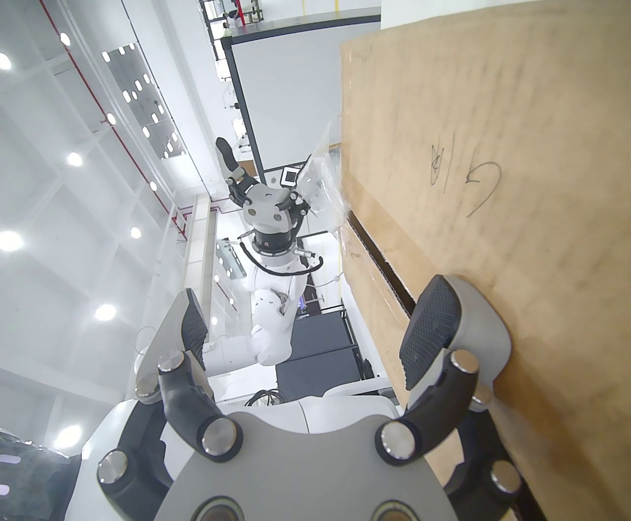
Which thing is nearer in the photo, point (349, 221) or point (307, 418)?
point (349, 221)

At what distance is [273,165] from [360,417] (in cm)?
72.9

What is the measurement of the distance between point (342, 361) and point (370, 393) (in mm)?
1900

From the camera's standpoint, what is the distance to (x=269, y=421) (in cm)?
45.7

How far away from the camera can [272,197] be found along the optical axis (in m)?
0.326

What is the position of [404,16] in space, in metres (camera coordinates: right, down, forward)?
(0.130, -0.365, 0.331)

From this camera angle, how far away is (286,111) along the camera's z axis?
68.7 cm

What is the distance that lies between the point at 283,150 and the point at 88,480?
848 millimetres

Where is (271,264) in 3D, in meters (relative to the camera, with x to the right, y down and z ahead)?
(-0.073, 0.008, 0.392)

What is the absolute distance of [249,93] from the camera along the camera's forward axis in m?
0.632

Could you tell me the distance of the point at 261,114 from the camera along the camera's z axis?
675 millimetres

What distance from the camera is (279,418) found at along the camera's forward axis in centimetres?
46.1

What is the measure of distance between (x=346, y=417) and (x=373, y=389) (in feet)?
0.348

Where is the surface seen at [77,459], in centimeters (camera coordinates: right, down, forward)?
(-42.4, 34.8, 38.1)

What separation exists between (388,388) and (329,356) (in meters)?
1.931

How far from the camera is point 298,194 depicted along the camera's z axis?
0.332m

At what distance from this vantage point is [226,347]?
59.7cm

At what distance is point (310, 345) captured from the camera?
2471mm

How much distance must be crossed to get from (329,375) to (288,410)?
76.80 inches
